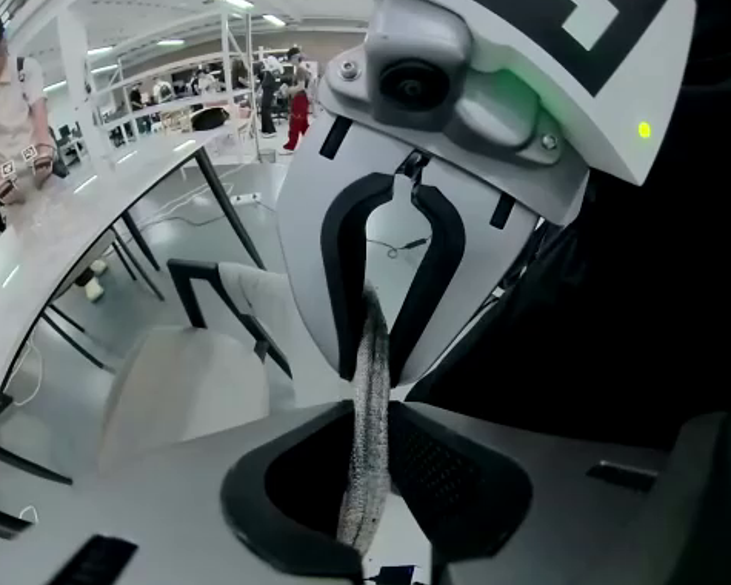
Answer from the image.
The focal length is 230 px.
<question>The surface at 385,183 — depth (cm)?</question>
<answer>9.0</answer>
<question>I want to know how far the surface at 423,310 is from the camera. [cm]</question>
<answer>10.5</answer>
<question>Checking: how far is the surface at 419,188 from my camera right now (cm)?</question>
<answer>9.1</answer>
<question>how far away is the surface at 419,308 from the camera in this shot
[cm]</question>
<answer>10.6</answer>
<question>I'd like to know which is nearer the camera: the surface at 379,320 or the surface at 496,203.</question>
<answer>surface at 496,203</answer>
<question>Where along the depth axis is the surface at 459,325, counting from the camera (cm)?</question>
<answer>10.4</answer>
<question>If you measured straight from the surface at 419,188 to the surface at 385,183 with a ruler, what would you get (cm)?</question>
<answer>1.5</answer>
